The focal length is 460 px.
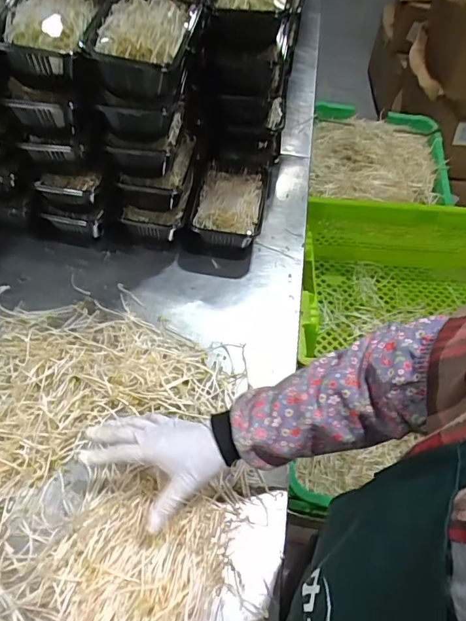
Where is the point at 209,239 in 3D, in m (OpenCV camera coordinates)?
(-0.041, -0.121, 0.808)

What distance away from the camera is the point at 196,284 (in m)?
0.79

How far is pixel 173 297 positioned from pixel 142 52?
345mm

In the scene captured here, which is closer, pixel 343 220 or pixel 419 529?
pixel 419 529

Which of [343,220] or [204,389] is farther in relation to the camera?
[343,220]

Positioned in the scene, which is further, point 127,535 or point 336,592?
point 127,535

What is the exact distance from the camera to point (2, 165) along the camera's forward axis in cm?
71.7

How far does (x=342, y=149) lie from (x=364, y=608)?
4.461 feet

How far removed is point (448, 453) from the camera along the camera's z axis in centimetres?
30.1

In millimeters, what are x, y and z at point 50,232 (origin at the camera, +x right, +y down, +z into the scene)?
(-322, -137, 812)

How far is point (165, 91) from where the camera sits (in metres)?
0.62

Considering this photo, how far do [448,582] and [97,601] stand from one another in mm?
391

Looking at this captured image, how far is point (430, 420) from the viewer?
37.5 centimetres

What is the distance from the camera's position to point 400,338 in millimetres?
431

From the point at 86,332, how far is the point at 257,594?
0.43 m

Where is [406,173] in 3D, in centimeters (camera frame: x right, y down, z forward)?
(50.7, -39.8, 140.2)

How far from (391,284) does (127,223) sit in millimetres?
668

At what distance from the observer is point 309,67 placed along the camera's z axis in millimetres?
1243

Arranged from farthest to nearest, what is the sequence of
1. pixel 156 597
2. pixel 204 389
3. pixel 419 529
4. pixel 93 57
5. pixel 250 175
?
pixel 250 175 > pixel 204 389 > pixel 93 57 > pixel 156 597 > pixel 419 529

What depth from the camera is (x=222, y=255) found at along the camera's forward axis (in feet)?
2.71

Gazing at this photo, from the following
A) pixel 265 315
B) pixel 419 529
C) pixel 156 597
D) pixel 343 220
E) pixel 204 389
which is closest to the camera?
pixel 419 529

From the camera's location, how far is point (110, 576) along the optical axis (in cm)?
49.2

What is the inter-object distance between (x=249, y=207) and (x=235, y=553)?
0.55m
